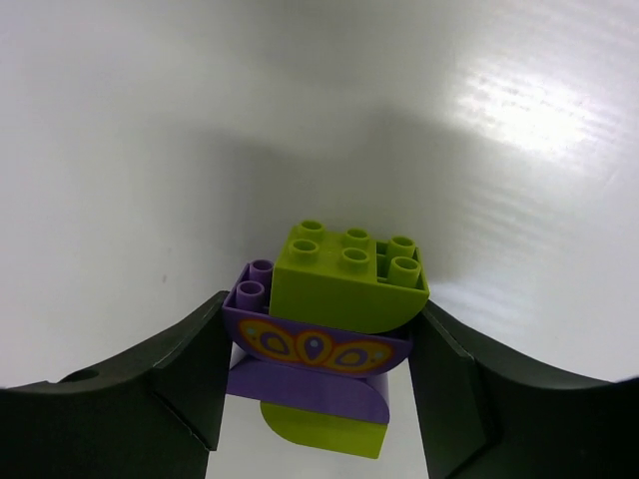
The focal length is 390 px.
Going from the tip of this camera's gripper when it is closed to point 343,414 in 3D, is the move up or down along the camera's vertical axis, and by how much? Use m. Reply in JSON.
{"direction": "down", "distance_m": 0.038}

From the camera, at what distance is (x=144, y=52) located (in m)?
0.141

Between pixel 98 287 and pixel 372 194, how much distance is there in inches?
5.54

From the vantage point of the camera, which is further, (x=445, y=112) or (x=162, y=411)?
(x=445, y=112)

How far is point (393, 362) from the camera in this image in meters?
0.127

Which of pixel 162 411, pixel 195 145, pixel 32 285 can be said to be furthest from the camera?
pixel 32 285

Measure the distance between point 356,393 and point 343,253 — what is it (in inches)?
1.98

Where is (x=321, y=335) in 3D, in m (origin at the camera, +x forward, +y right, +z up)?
(0.122, -0.001, -0.028)

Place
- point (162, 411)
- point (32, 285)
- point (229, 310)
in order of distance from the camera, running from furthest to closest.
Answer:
point (32, 285), point (229, 310), point (162, 411)

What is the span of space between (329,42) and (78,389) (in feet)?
0.393

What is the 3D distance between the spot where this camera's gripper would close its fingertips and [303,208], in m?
0.037

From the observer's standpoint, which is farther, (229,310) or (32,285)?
(32,285)

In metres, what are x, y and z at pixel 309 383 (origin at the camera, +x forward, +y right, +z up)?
(0.134, -0.006, -0.047)

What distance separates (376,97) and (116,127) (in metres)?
0.103

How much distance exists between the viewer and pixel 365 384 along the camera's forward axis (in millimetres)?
132

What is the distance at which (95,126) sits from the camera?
156 mm

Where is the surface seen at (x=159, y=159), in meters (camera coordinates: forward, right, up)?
(0.157, -0.067, 0.034)

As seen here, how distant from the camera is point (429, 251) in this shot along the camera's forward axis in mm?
152

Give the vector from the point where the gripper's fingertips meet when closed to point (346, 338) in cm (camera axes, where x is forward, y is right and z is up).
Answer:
(-2.7, 0.9, -0.8)

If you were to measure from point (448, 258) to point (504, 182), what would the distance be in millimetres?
35

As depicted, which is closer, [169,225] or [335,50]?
[335,50]

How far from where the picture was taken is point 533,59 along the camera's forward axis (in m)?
0.121

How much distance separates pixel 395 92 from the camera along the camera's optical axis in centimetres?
13.2

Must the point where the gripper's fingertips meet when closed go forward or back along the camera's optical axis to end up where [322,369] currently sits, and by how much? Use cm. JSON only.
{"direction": "back", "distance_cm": 1.8}

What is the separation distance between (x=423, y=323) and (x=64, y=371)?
8.22 inches

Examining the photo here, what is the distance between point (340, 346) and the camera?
124 millimetres

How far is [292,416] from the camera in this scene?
0.141 meters
